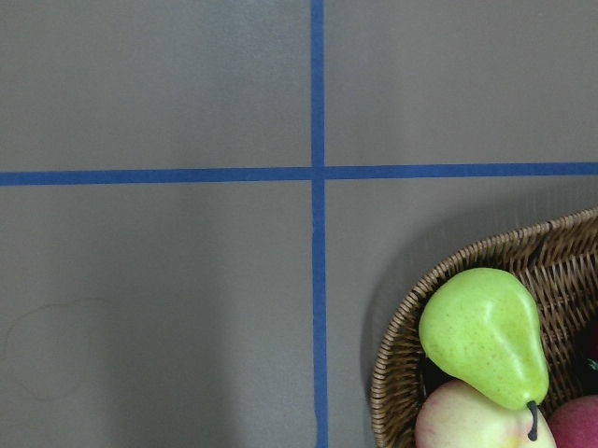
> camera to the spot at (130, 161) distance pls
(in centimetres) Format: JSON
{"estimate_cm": 31.9}
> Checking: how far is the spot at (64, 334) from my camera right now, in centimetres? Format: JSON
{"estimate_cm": 31.5}
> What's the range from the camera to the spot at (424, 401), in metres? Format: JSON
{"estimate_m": 0.293}
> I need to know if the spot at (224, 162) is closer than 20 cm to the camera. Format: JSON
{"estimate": false}
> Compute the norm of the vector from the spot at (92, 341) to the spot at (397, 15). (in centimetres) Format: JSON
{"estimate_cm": 33.5}
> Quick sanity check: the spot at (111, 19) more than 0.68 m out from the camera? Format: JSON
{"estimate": false}
